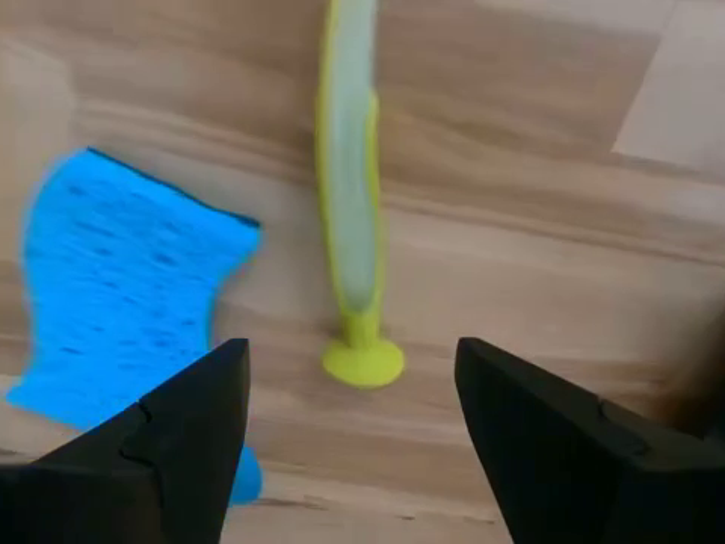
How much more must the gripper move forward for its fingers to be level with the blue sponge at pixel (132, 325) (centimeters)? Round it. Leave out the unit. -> 6
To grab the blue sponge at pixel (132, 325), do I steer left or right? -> left
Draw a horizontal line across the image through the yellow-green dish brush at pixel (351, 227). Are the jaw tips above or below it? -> below
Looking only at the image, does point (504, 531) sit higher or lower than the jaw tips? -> lower
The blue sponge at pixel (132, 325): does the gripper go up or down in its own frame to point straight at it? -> down
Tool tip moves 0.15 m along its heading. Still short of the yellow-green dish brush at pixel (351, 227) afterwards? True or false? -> false
